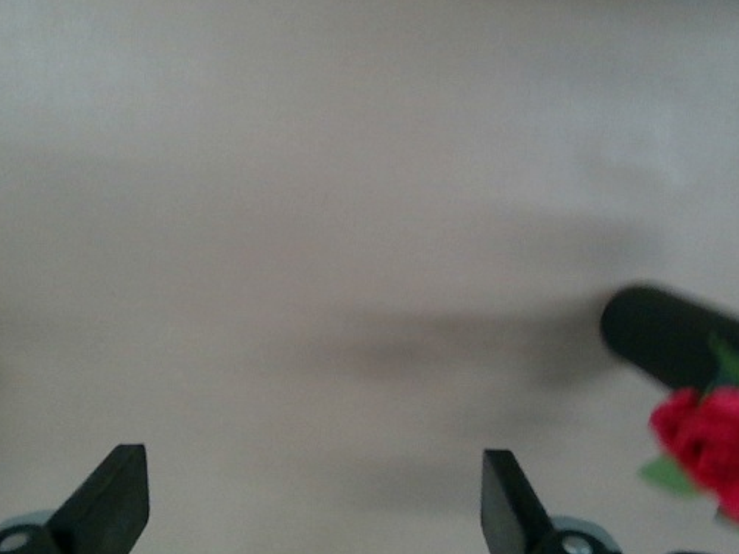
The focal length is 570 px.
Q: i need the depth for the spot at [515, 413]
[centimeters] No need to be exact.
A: The spot at [515, 413] sits about 67 centimeters away.
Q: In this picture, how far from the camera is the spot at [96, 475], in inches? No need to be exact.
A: Close to 5 inches.
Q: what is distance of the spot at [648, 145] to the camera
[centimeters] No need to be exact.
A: About 62 centimeters.
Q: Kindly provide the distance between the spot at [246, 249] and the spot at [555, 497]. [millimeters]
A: Roughly 469 millimeters.
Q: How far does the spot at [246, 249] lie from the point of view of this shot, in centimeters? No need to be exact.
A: 60 centimeters or so.
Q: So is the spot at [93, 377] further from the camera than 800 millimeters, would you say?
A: no
